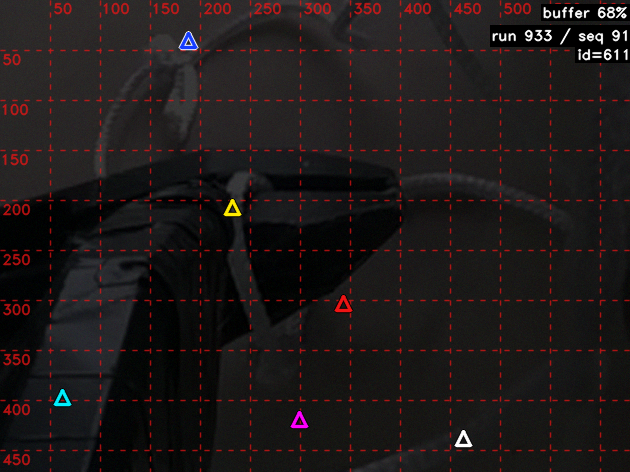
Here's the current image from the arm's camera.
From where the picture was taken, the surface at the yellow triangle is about fourteen centimetres away.
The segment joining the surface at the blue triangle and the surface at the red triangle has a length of ten centimetres.
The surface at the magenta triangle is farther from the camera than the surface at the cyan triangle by nine centimetres.
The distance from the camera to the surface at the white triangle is thirteen centimetres.
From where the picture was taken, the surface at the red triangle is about sixteen centimetres away.
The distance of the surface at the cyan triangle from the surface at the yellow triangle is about eight centimetres.
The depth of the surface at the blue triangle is twenty-three centimetres.
